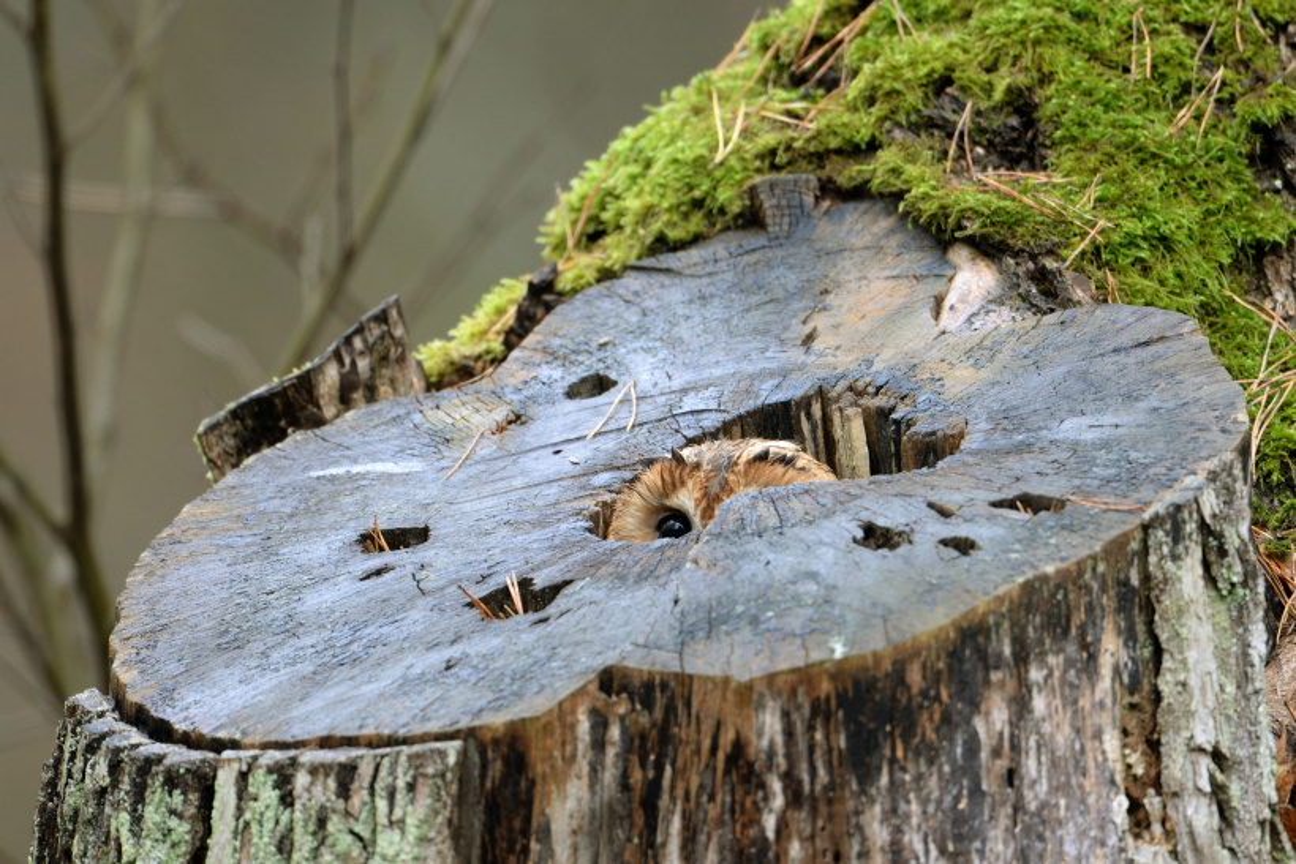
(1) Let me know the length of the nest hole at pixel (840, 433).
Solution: 18.0 centimeters.
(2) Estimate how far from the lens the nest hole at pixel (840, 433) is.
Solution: 65.0 centimeters.
